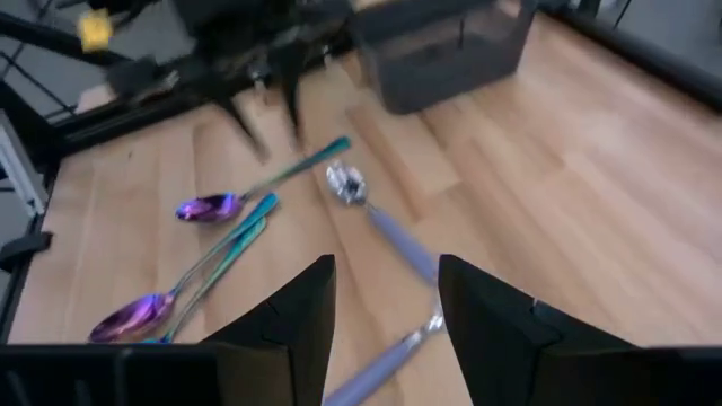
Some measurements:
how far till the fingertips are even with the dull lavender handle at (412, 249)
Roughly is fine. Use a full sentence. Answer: Counting only the direction the gripper points, the dull lavender handle at (412, 249) is ahead of the jaw tips by 19 cm.
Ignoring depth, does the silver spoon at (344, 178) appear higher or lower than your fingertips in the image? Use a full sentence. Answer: The silver spoon at (344, 178) is higher in the image.
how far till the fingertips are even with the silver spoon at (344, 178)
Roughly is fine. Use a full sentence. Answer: Counting only the direction the gripper points, the silver spoon at (344, 178) is ahead of the jaw tips by 26 cm.
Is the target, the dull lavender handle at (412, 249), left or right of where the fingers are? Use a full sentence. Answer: Relative to my fingers, the dull lavender handle at (412, 249) is on my right.
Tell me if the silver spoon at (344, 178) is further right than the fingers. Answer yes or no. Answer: no
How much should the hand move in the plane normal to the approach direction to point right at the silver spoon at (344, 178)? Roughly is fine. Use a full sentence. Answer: The sideways and vertical offset from the gripper's axis to the silver spoon at (344, 178) is 3 cm left and 5 cm down.
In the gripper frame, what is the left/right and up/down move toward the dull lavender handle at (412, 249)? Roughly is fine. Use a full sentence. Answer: The sideways and vertical offset from the gripper's axis to the dull lavender handle at (412, 249) is 4 cm right and 10 cm down.
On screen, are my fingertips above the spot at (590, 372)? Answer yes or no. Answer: Yes.
